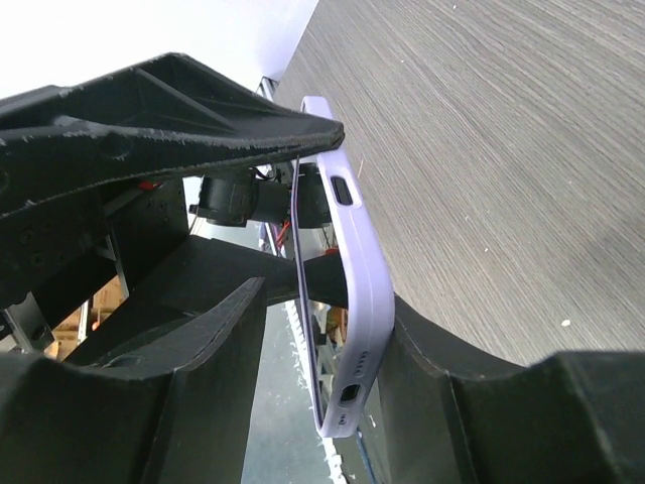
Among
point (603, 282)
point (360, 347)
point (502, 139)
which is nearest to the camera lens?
point (360, 347)

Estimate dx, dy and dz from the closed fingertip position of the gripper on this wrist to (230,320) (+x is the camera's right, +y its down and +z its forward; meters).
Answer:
(-0.021, 0.002, -0.049)

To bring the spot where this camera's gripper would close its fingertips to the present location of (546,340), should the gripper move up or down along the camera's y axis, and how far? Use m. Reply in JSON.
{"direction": "down", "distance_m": 0.050}

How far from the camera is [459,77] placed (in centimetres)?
36.1

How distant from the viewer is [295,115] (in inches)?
6.31

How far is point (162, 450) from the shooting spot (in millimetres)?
61

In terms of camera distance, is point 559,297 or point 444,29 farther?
point 444,29

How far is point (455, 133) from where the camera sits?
0.36 metres

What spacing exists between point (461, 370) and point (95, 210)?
0.468 ft

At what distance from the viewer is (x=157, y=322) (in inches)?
6.83

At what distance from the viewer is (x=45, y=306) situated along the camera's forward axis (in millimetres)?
155

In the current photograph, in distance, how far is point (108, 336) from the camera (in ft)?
0.55

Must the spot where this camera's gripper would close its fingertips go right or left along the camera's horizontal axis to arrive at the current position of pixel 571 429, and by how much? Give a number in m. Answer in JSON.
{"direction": "right", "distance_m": 0.025}

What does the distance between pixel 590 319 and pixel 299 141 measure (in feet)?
0.74

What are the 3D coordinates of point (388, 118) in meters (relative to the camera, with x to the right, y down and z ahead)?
(0.072, -0.137, 0.438)

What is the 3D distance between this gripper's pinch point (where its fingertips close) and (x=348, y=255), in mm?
47

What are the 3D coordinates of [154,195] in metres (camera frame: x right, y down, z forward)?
(-0.078, -0.022, 0.182)

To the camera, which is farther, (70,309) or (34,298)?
(70,309)

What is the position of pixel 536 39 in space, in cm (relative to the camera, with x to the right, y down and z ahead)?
(16.4, -15.6, 30.2)

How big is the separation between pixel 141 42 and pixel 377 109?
0.46m

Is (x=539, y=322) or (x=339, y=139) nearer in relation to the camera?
(x=339, y=139)

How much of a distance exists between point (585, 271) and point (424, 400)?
0.787 feet

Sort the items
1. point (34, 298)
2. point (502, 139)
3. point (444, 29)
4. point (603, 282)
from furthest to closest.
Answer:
point (444, 29)
point (502, 139)
point (603, 282)
point (34, 298)

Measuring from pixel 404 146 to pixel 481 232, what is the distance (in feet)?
0.44

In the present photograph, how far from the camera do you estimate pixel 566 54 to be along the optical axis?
28.1 centimetres

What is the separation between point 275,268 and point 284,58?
653 millimetres

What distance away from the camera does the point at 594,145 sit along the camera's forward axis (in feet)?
0.85
